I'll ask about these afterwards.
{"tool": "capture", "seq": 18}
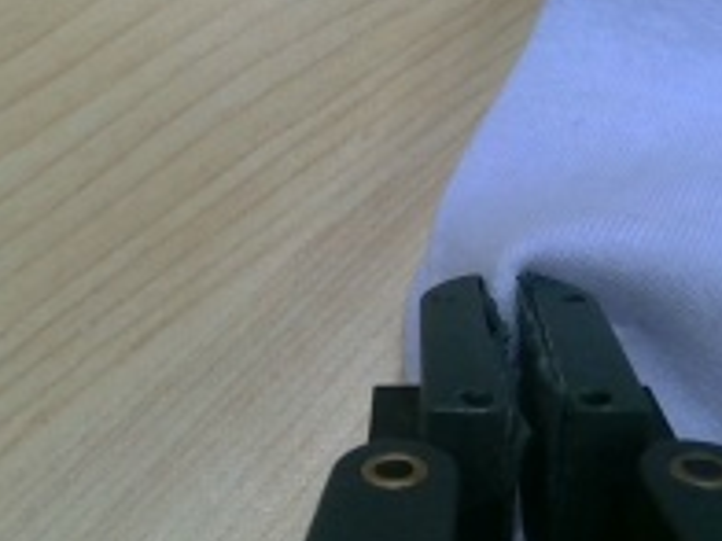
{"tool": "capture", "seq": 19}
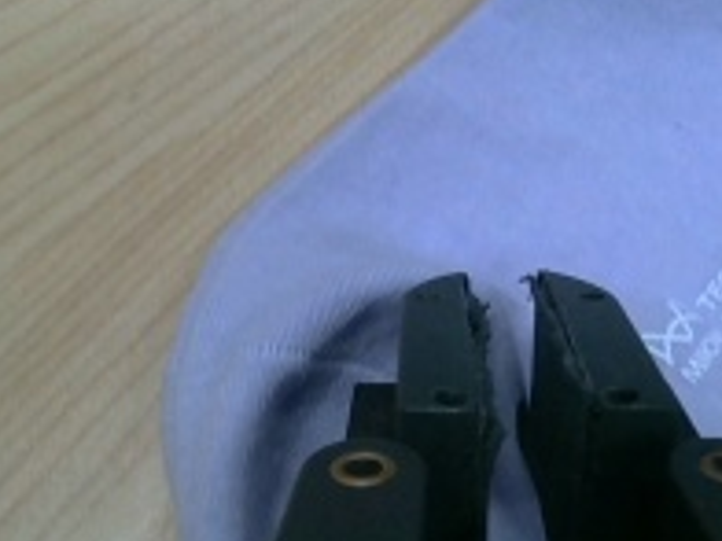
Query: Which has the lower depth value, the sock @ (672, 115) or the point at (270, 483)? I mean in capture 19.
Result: point at (270, 483)
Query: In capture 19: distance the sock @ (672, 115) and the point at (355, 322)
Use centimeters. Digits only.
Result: 6.5
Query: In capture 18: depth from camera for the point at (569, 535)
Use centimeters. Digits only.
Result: 7.6
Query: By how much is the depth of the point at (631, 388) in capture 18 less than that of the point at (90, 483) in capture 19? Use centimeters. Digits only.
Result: 3.8
